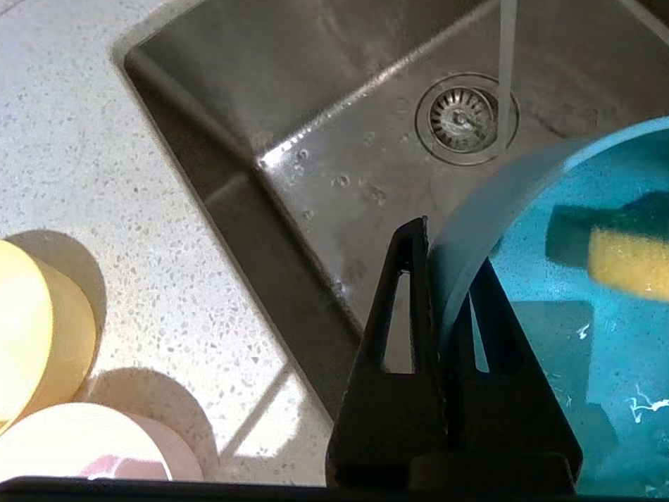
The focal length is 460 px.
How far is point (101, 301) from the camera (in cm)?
27.7
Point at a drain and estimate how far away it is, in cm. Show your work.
Location: (459, 104)
Opposite edges: (416, 122), (497, 117)
Size in pixels = √((497 − 416)² + (122 − 117)²) = 81 px
True size ≈ 8.6 cm
Distance from the camera = focal length × true size / size in pixels = 460 × 8.6 / 81 = 48.8 cm
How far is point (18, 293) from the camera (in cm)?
27.6
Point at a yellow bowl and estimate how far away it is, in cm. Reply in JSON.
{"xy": [15, 321], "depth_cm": 27.9}
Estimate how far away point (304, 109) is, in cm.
47.8
